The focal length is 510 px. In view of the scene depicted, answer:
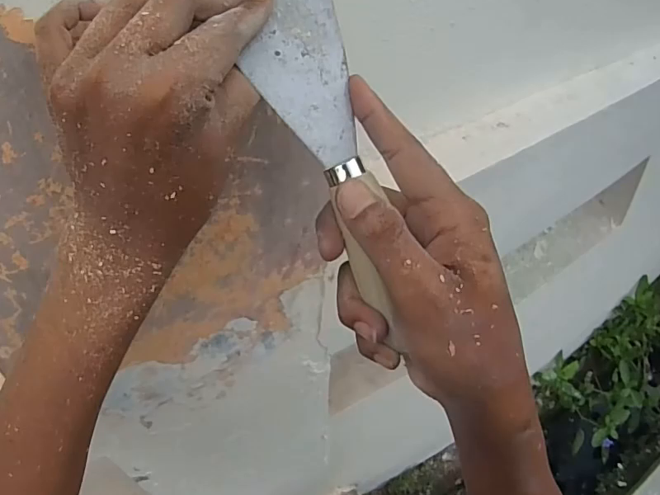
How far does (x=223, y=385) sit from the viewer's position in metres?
0.463

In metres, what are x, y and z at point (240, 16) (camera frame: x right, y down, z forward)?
(-0.030, -0.089, 0.178)

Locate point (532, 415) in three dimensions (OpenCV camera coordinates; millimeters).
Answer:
(96, 74, 210)

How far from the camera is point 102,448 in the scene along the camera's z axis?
0.444 metres

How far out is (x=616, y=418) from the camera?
1648mm

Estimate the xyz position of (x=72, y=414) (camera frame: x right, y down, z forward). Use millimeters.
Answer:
(-122, 83, 215)

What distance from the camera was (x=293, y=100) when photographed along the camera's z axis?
0.206m

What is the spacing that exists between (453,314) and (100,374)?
0.519 feet

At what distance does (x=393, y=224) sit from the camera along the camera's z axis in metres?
0.192

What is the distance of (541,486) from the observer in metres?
0.238

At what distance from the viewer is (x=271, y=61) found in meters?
0.203

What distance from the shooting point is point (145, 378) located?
0.393 metres

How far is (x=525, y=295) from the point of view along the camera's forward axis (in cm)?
100.7
